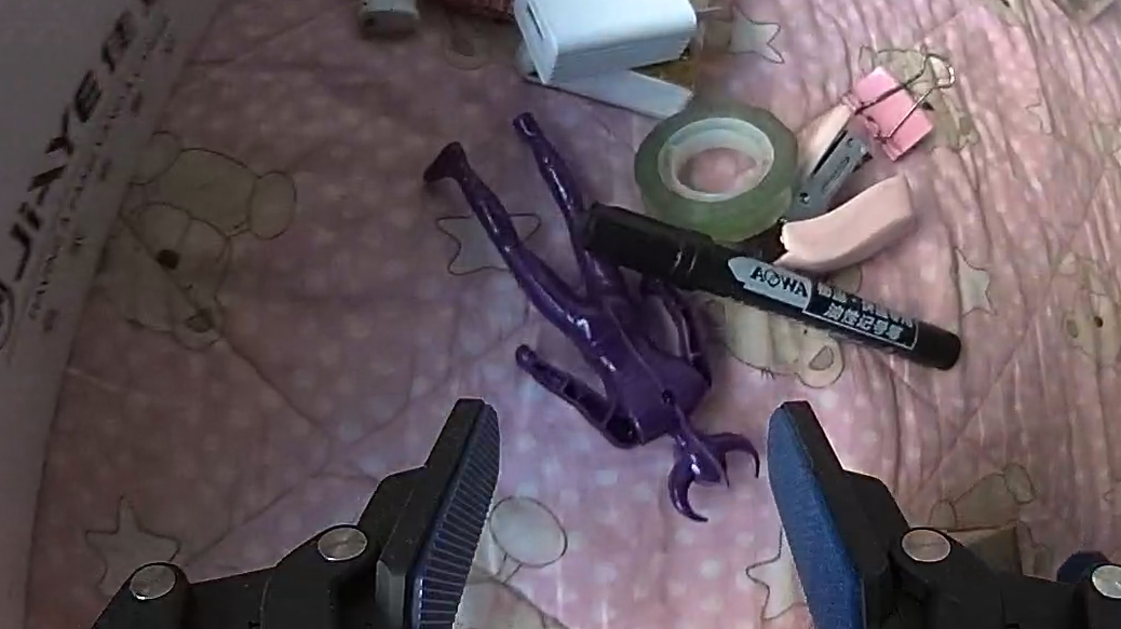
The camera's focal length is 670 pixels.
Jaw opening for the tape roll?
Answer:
4.7 cm
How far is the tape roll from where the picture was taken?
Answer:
18.4 cm
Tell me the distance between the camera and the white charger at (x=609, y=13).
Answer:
17.0 cm
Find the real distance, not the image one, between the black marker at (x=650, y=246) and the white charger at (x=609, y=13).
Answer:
6.3 cm
